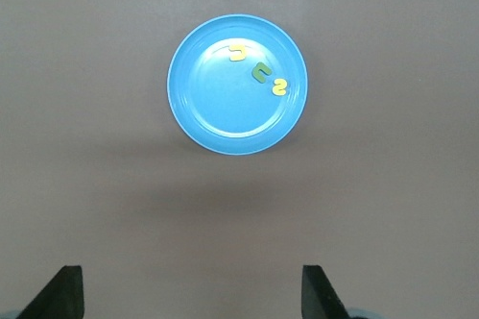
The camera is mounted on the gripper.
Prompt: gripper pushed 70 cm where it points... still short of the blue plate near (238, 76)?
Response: Nope

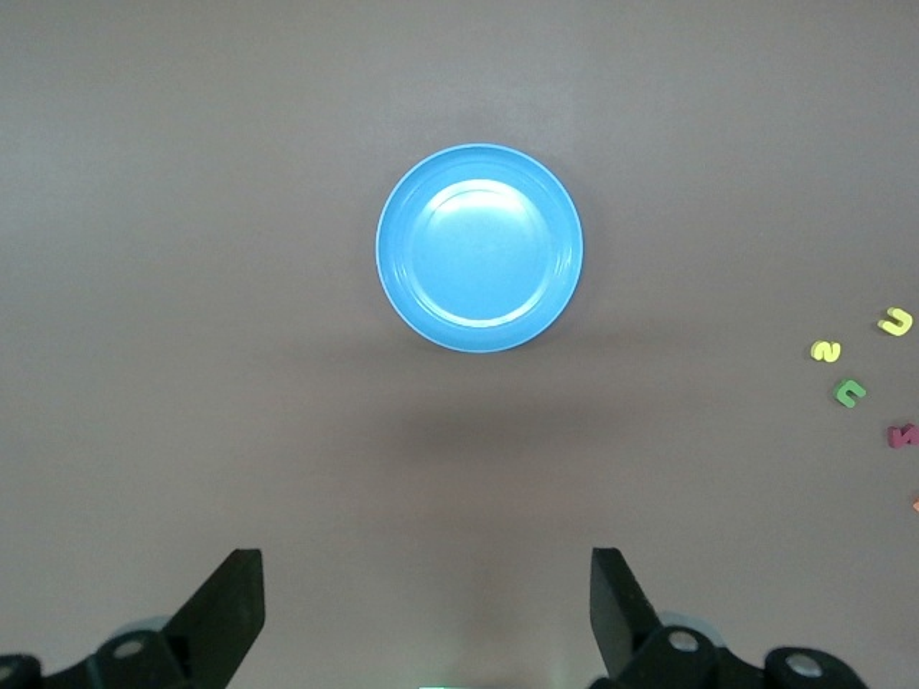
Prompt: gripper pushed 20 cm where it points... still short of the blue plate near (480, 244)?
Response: Yep

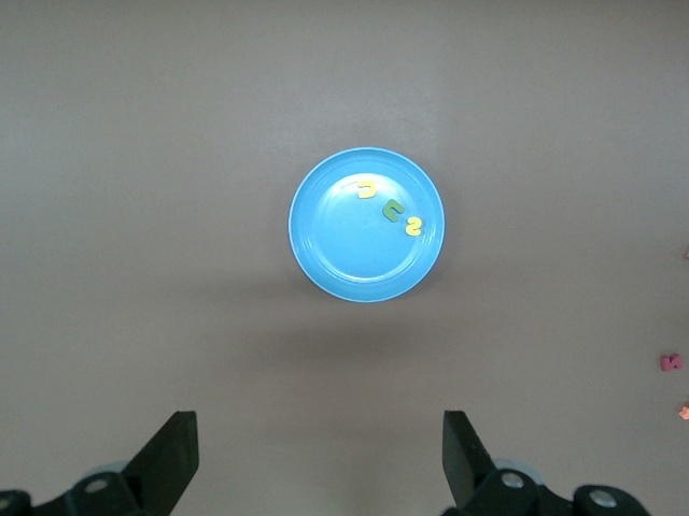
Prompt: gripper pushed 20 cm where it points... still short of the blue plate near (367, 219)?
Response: Yep

